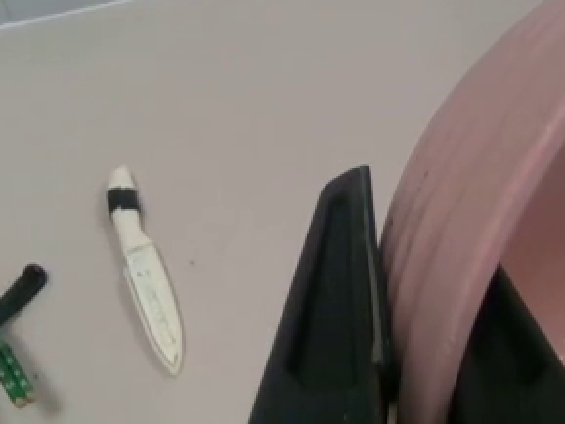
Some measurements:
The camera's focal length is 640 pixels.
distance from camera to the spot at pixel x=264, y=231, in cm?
Looks like 49.8 centimeters.

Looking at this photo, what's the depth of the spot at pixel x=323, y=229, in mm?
99 millimeters or so.

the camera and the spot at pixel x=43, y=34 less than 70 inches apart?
yep

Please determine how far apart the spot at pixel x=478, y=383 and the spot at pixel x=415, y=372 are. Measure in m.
~0.008 meters

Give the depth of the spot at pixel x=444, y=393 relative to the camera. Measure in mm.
Its depth is about 73 millimeters.

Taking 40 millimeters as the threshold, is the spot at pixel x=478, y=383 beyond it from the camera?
yep

